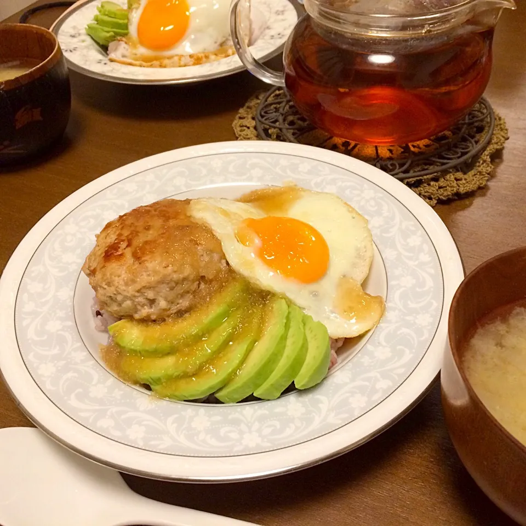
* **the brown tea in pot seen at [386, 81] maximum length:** 5 inches
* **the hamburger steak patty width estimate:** 3 inches
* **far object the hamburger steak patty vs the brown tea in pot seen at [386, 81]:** The brown tea in pot
